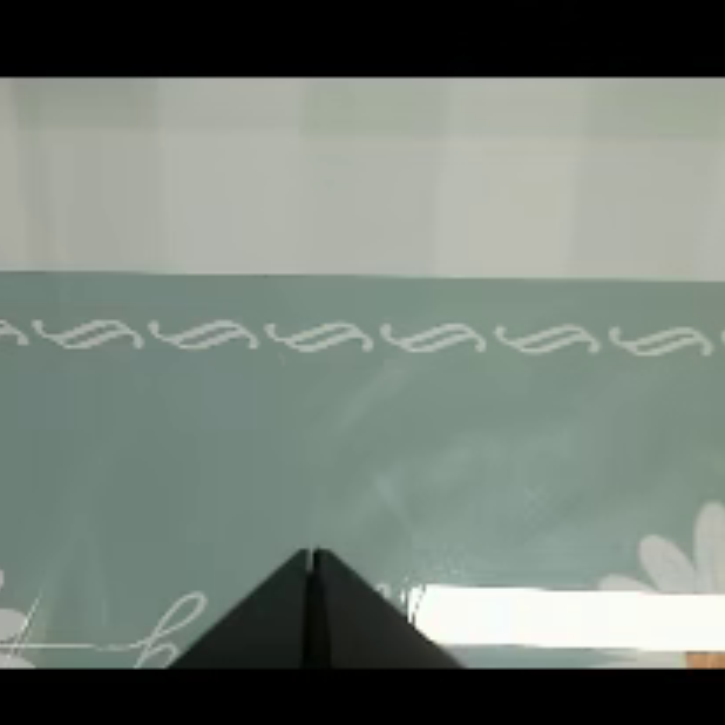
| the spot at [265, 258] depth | 0.254 m |
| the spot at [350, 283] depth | 0.260 m |
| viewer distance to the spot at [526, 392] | 0.278 m |
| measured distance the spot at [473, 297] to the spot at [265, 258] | 0.068 m |
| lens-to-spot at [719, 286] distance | 0.274 m |
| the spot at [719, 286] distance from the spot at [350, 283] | 0.120 m |
